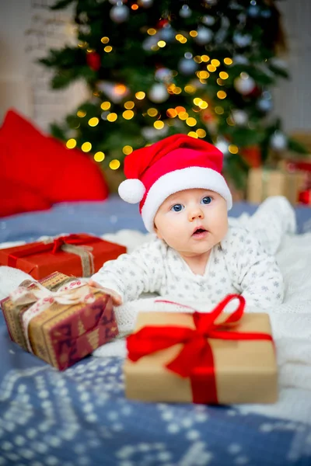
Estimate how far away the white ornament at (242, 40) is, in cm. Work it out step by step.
Edges: (233, 40), (251, 40)
True size ≈ 9.4 cm
Size in pixels = 251 − 233 = 18 px
Focal length ≈ 440 px
Depth = focal length × true size / size in pixels = 440 × 9.4 / 18 = 229.8 cm
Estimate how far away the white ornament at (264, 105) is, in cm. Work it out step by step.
Edges: (257, 104), (272, 104)
True size ≈ 8.4 cm
Size in pixels = 272 − 257 = 15 px
Depth = focal length × true size / size in pixels = 440 × 8.4 / 15 = 246.4 cm
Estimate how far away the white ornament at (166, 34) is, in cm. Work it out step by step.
Edges: (159, 39), (173, 29)
True size ≈ 8.3 cm
Size in pixels = √((173 − 159)² + (39 − 29)²) = 17 px
Depth = focal length × true size / size in pixels = 440 × 8.3 / 17 = 214.8 cm
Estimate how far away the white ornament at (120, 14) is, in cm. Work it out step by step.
Edges: (109, 13), (129, 13)
True size ≈ 9.6 cm
Size in pixels = 129 − 109 = 20 px
Depth = focal length × true size / size in pixels = 440 × 9.6 / 20 = 211.2 cm
